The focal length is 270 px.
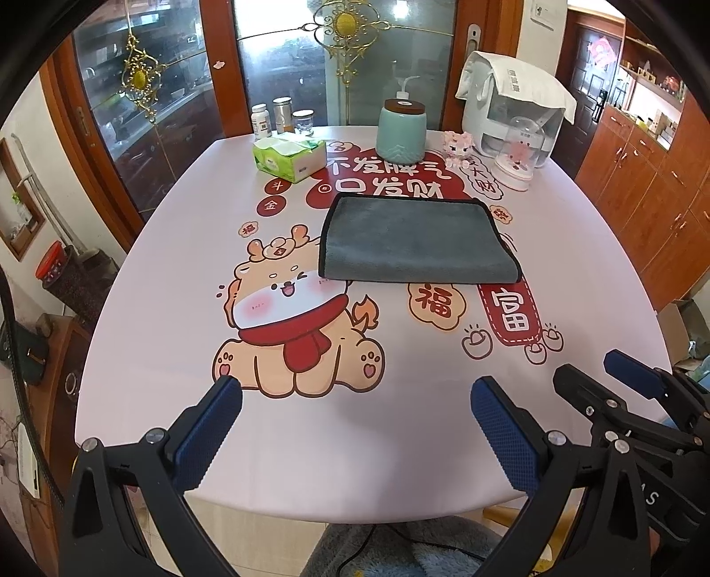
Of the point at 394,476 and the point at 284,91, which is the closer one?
the point at 394,476

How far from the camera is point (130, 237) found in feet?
3.315

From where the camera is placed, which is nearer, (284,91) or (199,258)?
(199,258)

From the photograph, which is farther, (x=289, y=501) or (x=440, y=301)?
(x=440, y=301)

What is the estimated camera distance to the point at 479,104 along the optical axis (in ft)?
1.633

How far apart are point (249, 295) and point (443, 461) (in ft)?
1.056

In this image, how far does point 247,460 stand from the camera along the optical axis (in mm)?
244

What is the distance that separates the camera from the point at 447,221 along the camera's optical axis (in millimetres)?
427

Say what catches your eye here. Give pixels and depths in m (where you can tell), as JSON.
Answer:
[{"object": "glass dome", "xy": [519, 153]}, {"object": "green tissue box", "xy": [289, 158], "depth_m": 0.461}, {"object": "table", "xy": [155, 355], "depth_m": 0.307}, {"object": "teal pump jar", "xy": [402, 131], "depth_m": 0.481}, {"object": "grey towel", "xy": [415, 240], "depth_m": 0.399}, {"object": "white appliance", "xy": [515, 102], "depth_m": 0.459}]

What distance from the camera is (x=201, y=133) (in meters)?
1.540

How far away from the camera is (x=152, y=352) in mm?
309

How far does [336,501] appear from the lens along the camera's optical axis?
0.735 ft

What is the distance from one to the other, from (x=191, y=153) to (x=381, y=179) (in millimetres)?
1762

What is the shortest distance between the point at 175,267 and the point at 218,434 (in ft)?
1.351

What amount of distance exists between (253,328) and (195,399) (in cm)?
11.9

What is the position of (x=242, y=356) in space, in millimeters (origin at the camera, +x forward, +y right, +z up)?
(312, -135, -68)

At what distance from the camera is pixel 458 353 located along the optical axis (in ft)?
1.027

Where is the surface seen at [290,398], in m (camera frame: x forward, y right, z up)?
(0.285, -0.070, -0.109)
